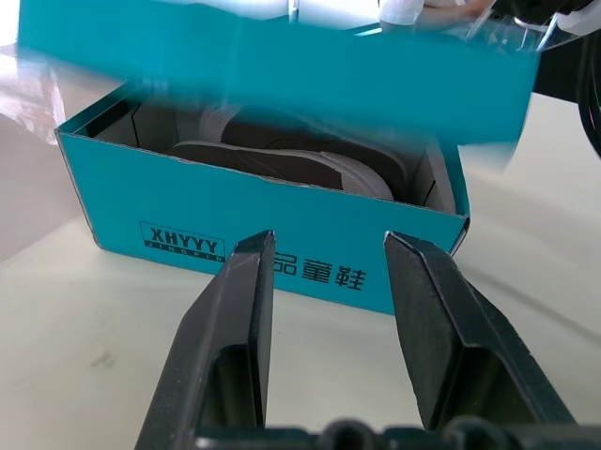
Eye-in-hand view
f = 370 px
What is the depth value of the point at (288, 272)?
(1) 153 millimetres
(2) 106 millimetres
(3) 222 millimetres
(3) 222 millimetres
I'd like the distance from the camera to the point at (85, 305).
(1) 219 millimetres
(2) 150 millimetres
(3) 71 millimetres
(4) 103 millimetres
(1) 219 millimetres
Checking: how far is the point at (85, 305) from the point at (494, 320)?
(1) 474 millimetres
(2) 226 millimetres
(2) 226 millimetres
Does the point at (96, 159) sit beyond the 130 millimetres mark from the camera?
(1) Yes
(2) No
(1) Yes
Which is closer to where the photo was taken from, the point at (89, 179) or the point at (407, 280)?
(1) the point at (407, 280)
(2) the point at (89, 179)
(1) the point at (407, 280)
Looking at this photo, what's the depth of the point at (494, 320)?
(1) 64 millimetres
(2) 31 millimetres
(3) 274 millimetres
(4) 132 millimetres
(1) 64 millimetres
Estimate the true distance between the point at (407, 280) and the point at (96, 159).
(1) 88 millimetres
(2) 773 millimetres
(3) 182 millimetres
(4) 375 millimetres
(3) 182 millimetres
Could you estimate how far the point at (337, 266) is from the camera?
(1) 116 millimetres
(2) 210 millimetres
(2) 210 millimetres
